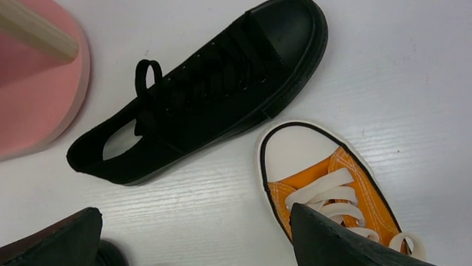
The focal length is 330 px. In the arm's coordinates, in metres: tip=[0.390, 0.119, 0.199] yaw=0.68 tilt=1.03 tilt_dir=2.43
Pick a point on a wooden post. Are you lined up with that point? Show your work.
Wooden post: at (4, 13)
Spot straight below the gripper: (253, 213)
Offset right in the picture ≈ -0.174 m
Offset up in the picture ≈ 0.160 m
Picture right, in the arm's axes = (cos(yaw), sin(yaw)) = (cos(0.68), sin(0.68)) = (0.778, 0.629)
Picture up, in the arm's axes = (-sin(yaw), cos(yaw)) = (-0.629, 0.778)
Move = offset right * picture right + offset up * picture up = -0.174 * (0.778, 0.629) + 0.160 * (-0.629, 0.778) = (-0.236, 0.015) m
Target = tip + move = (0.390, 0.119) + (-0.236, 0.015) = (0.154, 0.134) m
Distance to move = sqrt((-0.236)^2 + 0.015^2) = 0.236 m
Lined up (within 0.02 m)? 0.236 >= 0.02, so no
